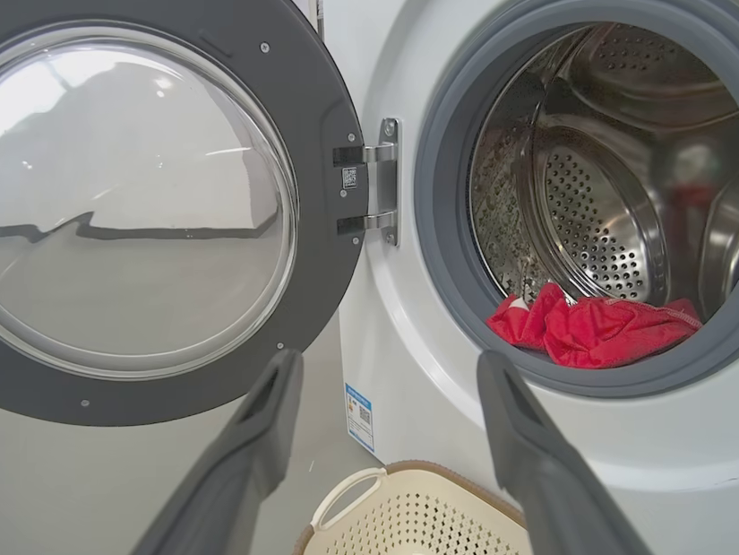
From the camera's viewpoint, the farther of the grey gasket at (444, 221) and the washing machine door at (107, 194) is the grey gasket.
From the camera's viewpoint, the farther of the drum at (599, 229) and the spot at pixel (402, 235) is the drum at (599, 229).
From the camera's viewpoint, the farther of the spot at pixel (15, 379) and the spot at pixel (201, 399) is the spot at pixel (201, 399).
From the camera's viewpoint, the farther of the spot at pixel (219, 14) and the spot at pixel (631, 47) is the spot at pixel (631, 47).
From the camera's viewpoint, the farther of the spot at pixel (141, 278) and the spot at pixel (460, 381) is the spot at pixel (460, 381).
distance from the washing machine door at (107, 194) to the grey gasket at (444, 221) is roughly 33.4 centimeters
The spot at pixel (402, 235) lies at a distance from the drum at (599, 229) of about 38.2 centimeters.
